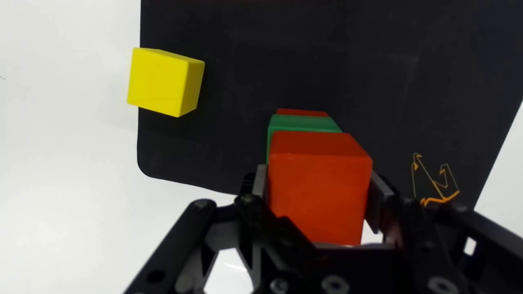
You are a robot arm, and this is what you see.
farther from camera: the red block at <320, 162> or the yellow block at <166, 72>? yellow block
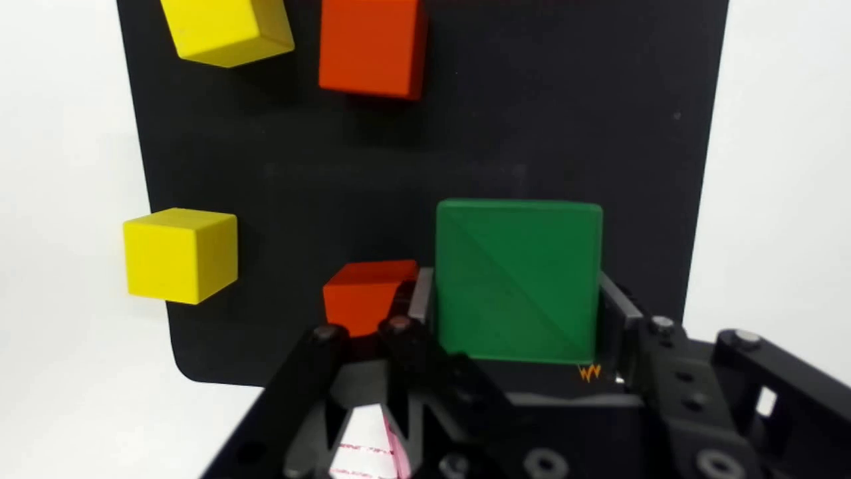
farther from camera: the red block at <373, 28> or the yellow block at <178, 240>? yellow block
